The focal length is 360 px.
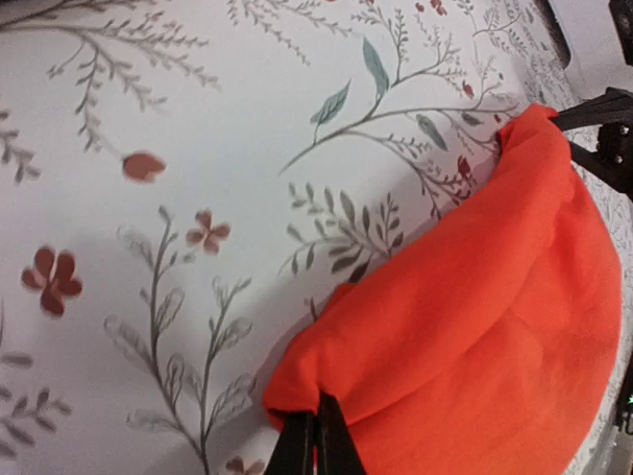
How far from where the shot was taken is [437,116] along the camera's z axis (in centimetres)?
15.8

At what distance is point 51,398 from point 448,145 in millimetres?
183

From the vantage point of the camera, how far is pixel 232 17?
0.352 feet

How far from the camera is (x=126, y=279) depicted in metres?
0.08

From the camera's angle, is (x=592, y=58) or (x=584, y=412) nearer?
(x=584, y=412)

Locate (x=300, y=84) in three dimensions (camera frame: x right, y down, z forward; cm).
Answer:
(-0.6, -5.5, 11.9)

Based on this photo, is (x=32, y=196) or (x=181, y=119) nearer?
(x=32, y=196)

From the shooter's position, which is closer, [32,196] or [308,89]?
[32,196]

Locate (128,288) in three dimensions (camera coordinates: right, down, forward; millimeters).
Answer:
(-49, 14, 84)

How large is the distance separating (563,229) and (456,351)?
0.14m

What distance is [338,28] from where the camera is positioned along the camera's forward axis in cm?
13.2

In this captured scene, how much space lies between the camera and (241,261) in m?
0.10

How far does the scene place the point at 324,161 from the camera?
0.12 metres

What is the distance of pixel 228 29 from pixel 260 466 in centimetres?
14.5

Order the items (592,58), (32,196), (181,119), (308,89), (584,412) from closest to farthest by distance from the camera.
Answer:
1. (32,196)
2. (181,119)
3. (308,89)
4. (584,412)
5. (592,58)

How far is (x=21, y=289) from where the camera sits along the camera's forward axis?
6.8 cm

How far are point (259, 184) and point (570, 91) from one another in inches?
16.04

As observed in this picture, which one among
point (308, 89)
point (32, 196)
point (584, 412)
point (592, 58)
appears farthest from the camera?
point (592, 58)

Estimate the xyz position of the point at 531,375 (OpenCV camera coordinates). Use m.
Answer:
(0.115, 0.074, 0.158)

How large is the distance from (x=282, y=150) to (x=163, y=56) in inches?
1.95

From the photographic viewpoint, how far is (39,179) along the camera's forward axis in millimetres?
73

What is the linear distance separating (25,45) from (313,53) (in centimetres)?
10.2

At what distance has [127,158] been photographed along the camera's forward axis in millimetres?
87
